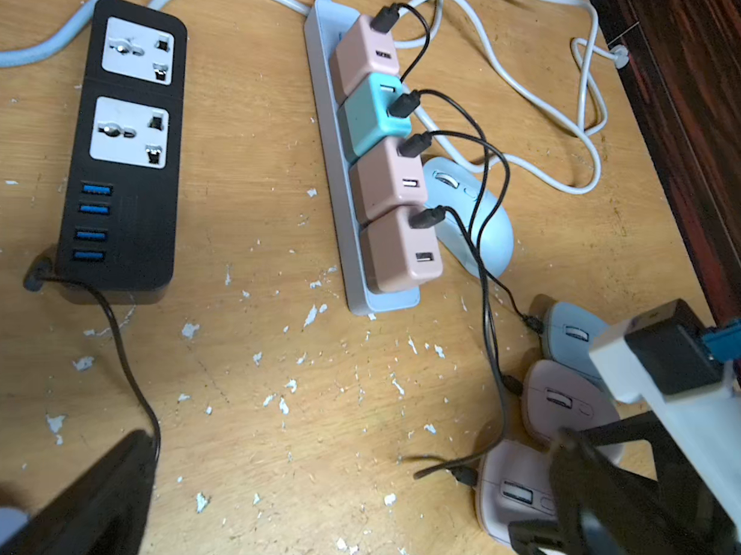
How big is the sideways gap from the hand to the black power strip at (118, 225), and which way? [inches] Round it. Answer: Left 4 in
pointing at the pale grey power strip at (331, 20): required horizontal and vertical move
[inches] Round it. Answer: Left 0 in / up 3 in
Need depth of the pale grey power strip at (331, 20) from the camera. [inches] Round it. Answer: About 12 in
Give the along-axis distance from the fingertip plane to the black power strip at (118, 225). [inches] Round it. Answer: About 4 in
